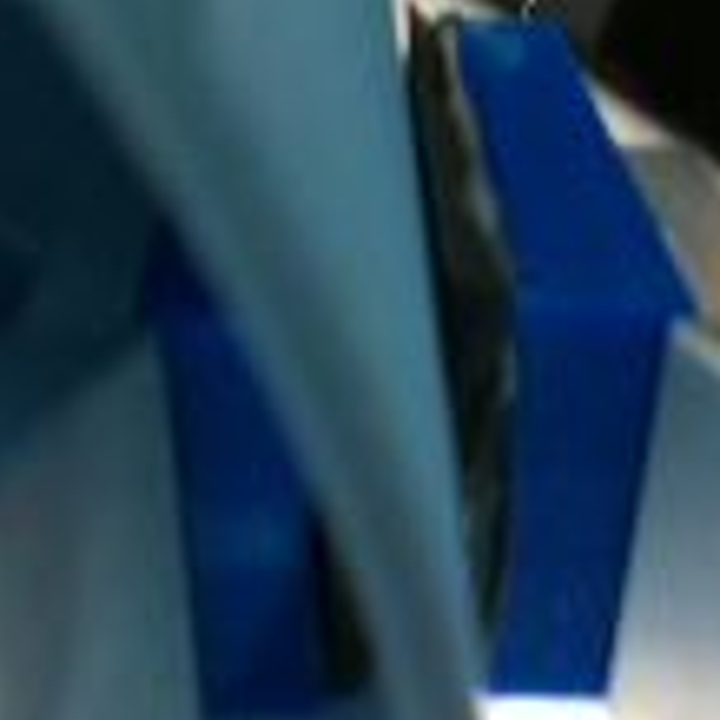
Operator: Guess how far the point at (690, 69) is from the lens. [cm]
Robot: 65.2 cm from the camera.
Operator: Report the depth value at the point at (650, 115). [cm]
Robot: It's 65.9 cm away.
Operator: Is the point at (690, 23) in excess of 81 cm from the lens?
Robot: no
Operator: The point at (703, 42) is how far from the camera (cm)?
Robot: 64.8 cm, roughly.
